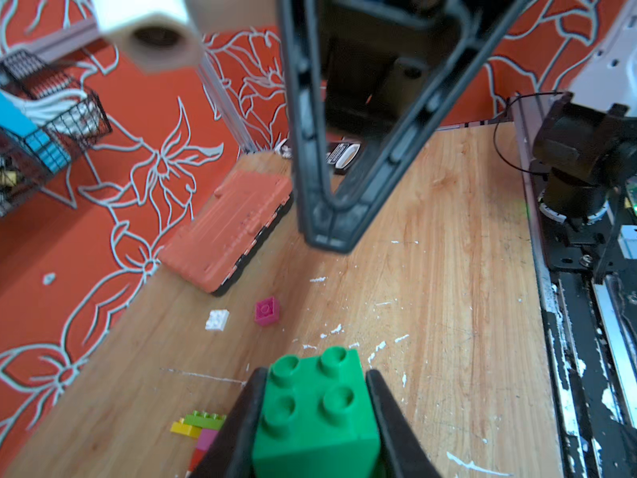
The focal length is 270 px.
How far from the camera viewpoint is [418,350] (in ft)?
1.078

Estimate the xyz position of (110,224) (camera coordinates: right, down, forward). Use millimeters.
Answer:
(-450, -30, 574)

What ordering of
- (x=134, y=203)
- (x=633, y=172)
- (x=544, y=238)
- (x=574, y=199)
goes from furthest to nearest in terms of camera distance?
1. (x=134, y=203)
2. (x=544, y=238)
3. (x=574, y=199)
4. (x=633, y=172)

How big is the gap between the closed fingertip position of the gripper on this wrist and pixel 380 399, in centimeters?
2.6

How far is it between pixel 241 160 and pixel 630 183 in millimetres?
825

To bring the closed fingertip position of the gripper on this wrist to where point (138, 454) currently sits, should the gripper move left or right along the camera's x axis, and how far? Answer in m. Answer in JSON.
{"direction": "left", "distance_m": 0.244}

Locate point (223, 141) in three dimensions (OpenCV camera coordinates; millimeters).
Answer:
(-302, -292, 843)

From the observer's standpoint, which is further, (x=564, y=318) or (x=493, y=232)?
(x=493, y=232)

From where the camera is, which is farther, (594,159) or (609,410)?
(594,159)

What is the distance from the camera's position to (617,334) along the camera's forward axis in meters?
0.276

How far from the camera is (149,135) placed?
637 millimetres

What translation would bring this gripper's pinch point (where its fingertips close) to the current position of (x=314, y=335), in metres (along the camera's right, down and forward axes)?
(-0.005, 0.081, 0.291)

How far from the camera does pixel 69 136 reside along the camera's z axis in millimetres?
391

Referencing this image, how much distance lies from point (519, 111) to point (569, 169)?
0.962 ft

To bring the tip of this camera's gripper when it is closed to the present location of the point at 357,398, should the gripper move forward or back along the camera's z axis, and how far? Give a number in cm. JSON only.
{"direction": "back", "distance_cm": 2.4}

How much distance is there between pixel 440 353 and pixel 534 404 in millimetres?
89

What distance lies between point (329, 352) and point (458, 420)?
0.884ft

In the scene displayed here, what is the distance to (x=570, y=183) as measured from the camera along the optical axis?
325mm

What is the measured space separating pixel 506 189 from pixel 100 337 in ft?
2.665

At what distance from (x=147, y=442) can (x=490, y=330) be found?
0.470m

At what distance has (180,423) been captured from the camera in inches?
14.79

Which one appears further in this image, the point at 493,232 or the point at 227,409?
the point at 493,232

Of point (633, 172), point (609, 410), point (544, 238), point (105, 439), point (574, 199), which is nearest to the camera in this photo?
point (609, 410)

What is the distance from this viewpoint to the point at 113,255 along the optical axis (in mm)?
582

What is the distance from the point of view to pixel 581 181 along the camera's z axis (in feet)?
1.035

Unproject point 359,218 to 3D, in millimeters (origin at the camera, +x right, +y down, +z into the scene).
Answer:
(13, -6, 87)

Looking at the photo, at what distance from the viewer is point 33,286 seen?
1.550 feet
